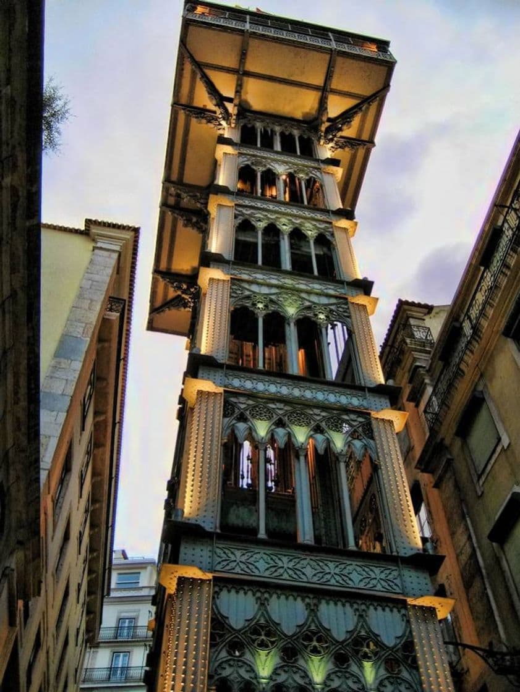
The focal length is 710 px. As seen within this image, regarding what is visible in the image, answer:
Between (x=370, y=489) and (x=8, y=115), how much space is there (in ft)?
43.7

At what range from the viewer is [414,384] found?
2330 cm

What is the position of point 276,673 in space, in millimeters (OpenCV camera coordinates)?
(246, 5019, 10836)

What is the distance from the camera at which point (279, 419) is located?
1506cm

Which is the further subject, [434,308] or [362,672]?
[434,308]

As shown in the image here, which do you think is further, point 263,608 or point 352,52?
point 352,52

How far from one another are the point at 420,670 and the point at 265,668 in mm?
2487

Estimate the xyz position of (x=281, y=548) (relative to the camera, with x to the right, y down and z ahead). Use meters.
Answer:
(0.38, 3.58, 12.52)

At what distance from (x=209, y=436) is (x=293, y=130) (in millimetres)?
18651

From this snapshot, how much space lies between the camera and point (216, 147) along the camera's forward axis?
28703 millimetres

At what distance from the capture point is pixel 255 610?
38.0 feet

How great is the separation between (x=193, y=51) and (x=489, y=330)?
61.1 feet

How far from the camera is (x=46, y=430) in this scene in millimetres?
14852

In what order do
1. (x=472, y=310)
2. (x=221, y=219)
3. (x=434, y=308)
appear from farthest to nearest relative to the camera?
1. (x=434, y=308)
2. (x=221, y=219)
3. (x=472, y=310)

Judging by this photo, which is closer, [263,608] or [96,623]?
[263,608]

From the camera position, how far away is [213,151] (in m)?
30.0

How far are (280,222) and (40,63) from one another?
44.2 ft

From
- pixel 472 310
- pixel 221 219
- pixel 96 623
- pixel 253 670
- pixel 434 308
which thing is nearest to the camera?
pixel 253 670

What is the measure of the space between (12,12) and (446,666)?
11.4 metres

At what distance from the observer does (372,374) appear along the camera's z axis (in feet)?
56.3

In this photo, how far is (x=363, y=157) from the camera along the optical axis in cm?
3080

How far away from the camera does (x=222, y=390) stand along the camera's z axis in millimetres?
15289

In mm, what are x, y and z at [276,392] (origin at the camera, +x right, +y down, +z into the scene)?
(373, 1030, 15828)
